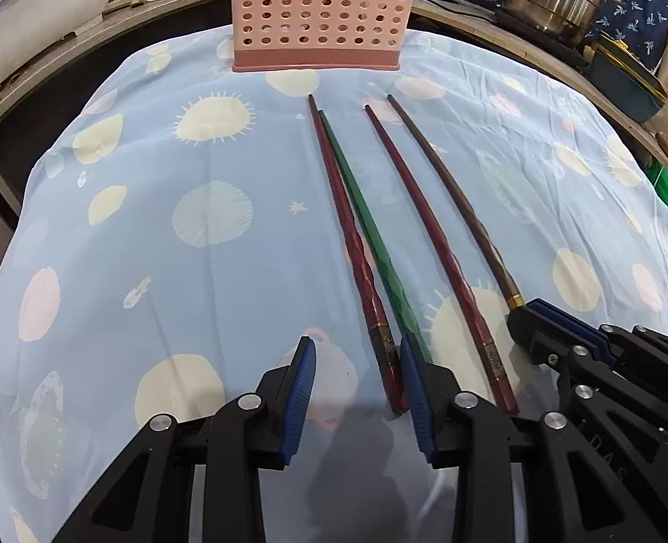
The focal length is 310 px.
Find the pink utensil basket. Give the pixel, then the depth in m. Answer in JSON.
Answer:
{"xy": [320, 11], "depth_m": 0.214}

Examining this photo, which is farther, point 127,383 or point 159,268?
point 159,268

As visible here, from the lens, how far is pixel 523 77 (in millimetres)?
300

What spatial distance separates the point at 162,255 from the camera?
0.144m

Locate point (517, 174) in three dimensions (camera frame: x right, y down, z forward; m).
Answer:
(0.144, -0.077, 0.202)

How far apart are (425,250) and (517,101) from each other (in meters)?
0.276

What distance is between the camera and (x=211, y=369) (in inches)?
4.72

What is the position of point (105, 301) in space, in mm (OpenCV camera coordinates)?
(-120, 16, 127)

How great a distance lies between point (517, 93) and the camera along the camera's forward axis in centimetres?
28.1

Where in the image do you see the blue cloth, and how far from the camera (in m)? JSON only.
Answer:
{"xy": [156, 240], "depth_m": 0.148}

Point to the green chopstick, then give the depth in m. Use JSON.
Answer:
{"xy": [369, 225], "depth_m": 0.162}

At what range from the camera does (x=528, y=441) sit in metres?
0.060

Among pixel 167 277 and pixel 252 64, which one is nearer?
pixel 167 277

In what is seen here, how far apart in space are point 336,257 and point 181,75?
279 millimetres

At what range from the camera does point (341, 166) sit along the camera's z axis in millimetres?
185

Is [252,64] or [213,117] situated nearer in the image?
[213,117]

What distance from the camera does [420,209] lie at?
0.171 m

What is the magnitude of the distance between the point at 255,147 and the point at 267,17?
0.547 feet

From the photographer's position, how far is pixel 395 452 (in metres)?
0.108

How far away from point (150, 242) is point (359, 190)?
0.124 m
